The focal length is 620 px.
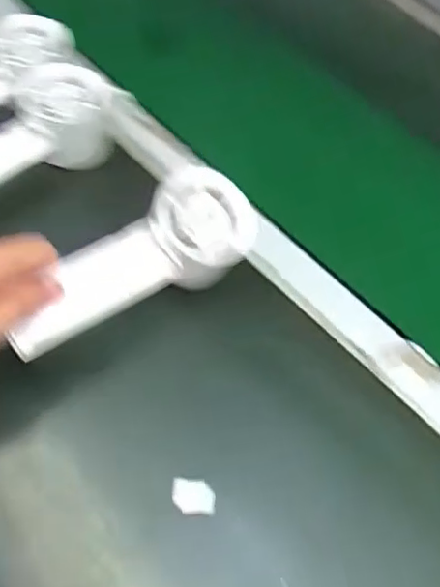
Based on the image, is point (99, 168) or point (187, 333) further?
point (99, 168)

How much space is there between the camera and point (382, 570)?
448mm

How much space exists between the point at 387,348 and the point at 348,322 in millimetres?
31

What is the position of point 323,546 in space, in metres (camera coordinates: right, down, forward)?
(0.074, 0.179, 0.456)

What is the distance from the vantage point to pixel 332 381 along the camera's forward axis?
427 millimetres

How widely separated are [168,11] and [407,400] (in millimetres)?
507

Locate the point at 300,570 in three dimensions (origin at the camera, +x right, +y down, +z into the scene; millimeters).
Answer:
(57, 196, 458)

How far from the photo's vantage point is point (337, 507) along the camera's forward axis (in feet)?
1.48

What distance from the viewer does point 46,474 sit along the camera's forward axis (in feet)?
1.46

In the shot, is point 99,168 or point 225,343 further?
point 99,168

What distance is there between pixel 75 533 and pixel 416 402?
254 millimetres

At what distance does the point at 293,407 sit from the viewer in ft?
1.44

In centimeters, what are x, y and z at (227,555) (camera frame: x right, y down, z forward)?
(0.6, 18.8, 46.2)

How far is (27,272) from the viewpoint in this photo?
346mm

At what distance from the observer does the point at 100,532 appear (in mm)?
455

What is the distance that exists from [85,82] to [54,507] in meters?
0.31

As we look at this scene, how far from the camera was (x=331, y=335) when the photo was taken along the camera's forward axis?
424 millimetres

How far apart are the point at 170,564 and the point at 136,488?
5.9 cm

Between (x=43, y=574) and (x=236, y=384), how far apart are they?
0.19m

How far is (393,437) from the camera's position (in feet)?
1.42
